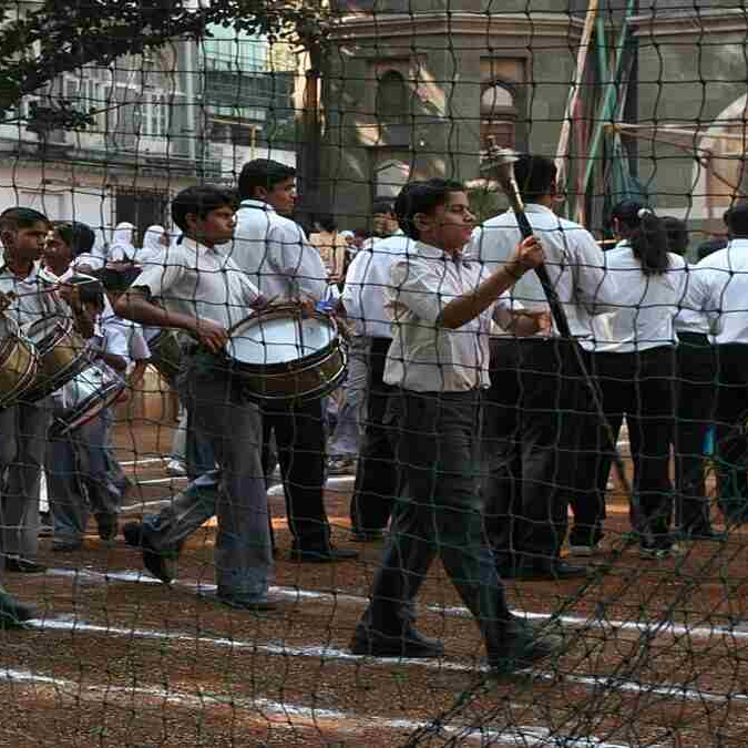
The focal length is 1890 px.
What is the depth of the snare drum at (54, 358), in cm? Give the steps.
Opposite edges: (49, 315), (49, 396)
True size: about 31.9 cm
Size in pixels = 396 - 315 = 81 px
Distance = focal length * true size / size in pixels = 1890 * 31.9 / 81 = 744.3 cm
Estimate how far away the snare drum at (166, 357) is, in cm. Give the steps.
Opposite edges: (161, 329), (170, 385)
True size: about 29.0 cm
Size in pixels = sqrt((170 - 161)^2 + (385 - 329)^2) = 57 px
Distance = focal length * true size / size in pixels = 1890 * 29.0 / 57 = 961.6 cm
